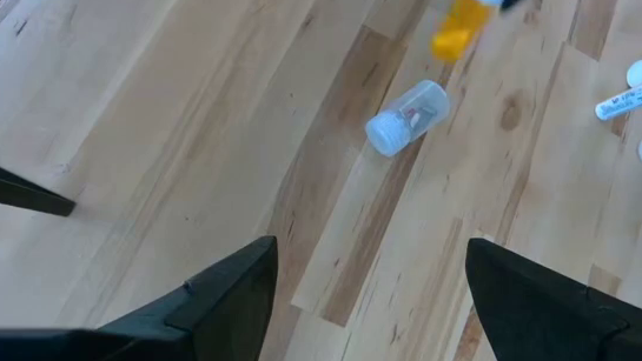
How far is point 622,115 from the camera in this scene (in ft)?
1.144

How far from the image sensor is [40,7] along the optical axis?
289 millimetres

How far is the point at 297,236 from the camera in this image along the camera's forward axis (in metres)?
0.284

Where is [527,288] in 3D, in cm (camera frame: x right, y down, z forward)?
(4.2, 2.2, 7.5)

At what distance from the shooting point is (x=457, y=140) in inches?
12.53

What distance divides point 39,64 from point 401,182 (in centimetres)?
27.6

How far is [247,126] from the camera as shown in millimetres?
295

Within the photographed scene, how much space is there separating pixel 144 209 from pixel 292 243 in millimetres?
106

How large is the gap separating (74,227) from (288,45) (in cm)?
20.3

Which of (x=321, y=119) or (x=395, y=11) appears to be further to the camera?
(x=395, y=11)

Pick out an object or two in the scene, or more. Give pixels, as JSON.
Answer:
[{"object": "clear bottle", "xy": [408, 117]}]

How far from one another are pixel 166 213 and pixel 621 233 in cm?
38.4

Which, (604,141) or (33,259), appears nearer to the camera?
(33,259)

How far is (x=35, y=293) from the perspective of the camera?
254mm

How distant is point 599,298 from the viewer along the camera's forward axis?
0.067 m

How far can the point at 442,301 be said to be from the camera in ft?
0.953

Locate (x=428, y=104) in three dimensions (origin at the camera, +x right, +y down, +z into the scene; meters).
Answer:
(0.082, -0.058, 0.289)

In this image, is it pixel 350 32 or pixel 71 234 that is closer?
pixel 71 234
